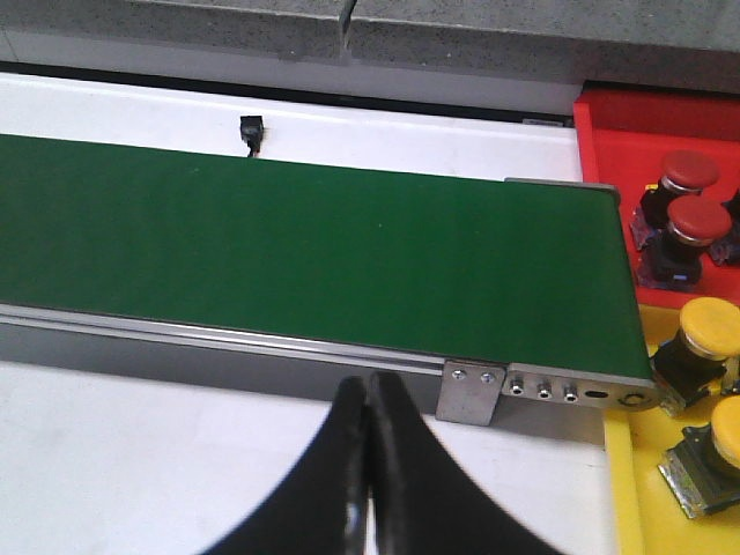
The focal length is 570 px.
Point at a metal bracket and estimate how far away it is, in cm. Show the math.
Position in the image: (471, 391)
Opposite edges: (441, 388), (499, 397)
Span in the image = sqrt((499 - 441)**2 + (397 - 388)**2) = 59 px
Actual span ~ 3.3 cm
Depth = focal length * actual span / span in the image = 570 * 3.3 / 59 = 31.9 cm
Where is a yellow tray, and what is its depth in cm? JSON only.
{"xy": [630, 486], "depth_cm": 30.4}
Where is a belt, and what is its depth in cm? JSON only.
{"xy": [289, 254], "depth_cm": 35.9}
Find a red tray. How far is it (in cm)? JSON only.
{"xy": [613, 139], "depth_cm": 53.7}
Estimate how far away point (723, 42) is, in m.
0.474
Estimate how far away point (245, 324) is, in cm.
32.4
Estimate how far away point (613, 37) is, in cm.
47.8
